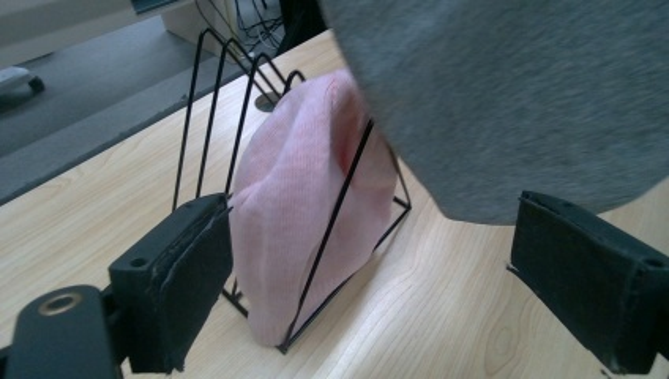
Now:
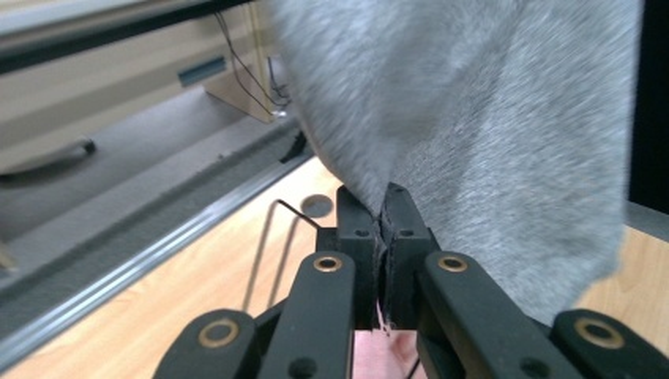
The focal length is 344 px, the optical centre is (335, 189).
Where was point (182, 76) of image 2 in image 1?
[135, 1]
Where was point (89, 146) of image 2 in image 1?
[35, 83]
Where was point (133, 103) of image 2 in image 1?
[79, 28]
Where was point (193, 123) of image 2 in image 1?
[153, 63]
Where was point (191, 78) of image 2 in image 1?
[147, 5]
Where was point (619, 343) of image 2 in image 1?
on the gripper
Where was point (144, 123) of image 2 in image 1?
[99, 62]
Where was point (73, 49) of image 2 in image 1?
out of view
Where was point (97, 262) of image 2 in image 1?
hidden
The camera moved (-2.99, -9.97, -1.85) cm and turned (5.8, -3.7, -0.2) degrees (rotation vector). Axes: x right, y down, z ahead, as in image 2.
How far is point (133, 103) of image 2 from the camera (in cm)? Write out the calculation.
In image 1: (79, 28)
Lens distortion: small
Without the rotation = (79, 28) rotated by (-5.8, 3.7, 0.2) degrees = (122, 74)
Disparity in y = 74 - 103 = -29 px
Pixels from centre = 74 - 189 = -115 px
Depth = (focal length × move down - pixels from centre × move ahead) / disparity = (344 × (-9.97) - (-115) × (-1.85)) / (-29) = (-3429.68 - 212.75) / (-29) = -3642.43 / (-29) = 125.6 cm
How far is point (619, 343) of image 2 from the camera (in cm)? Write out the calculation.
In image 1: it moves with the camera, so can't triangulate
Estimated depth ≈ 5.2 cm
